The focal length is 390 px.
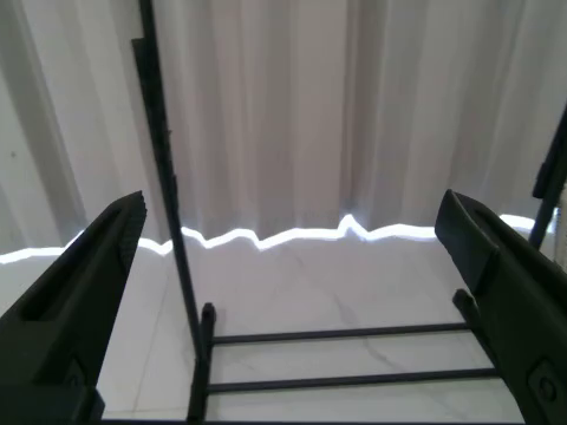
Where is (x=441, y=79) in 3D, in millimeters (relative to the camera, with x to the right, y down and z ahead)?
(460, -389, 1160)

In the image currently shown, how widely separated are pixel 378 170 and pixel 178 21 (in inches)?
30.27

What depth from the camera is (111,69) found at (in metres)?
1.093

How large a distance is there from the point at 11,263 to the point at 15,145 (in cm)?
39.4

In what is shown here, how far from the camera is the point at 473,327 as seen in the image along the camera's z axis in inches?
40.92

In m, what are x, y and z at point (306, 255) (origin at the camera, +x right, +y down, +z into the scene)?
(0.077, 0.147, 1.318)

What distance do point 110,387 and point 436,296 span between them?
915mm

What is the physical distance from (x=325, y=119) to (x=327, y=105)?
46mm

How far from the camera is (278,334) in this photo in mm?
1023

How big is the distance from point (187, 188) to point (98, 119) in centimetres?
35.1

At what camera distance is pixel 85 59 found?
3.562ft

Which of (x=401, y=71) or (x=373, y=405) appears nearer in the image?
(x=373, y=405)

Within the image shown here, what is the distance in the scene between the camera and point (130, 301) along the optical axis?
1.108m

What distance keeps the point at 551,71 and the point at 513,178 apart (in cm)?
36.5

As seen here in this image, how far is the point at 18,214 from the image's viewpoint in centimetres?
127.5

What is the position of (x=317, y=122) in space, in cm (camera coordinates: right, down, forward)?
(10.4, -28.0, 121.7)

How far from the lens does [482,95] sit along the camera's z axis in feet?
3.933

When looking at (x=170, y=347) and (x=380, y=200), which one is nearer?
(x=170, y=347)

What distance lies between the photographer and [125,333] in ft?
3.351

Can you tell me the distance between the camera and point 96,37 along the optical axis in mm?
1045

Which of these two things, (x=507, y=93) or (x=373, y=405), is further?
(x=507, y=93)
